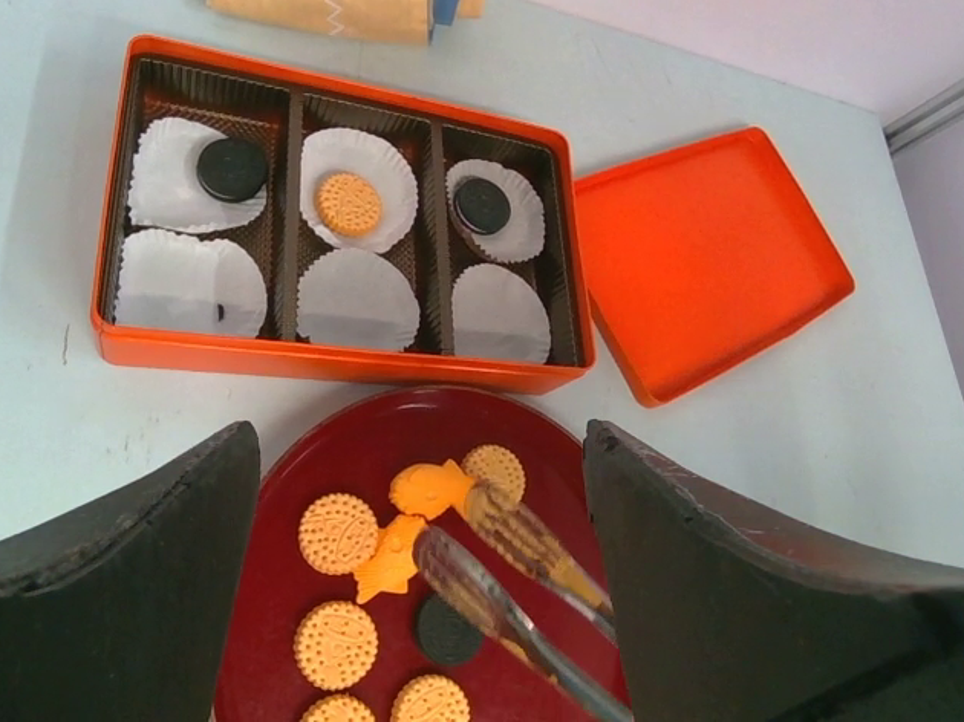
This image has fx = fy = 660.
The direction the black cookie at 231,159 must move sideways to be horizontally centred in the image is right.
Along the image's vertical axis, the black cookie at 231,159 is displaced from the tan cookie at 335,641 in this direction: up.
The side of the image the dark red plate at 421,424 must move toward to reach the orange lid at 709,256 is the right.
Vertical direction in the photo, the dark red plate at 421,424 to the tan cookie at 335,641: down.
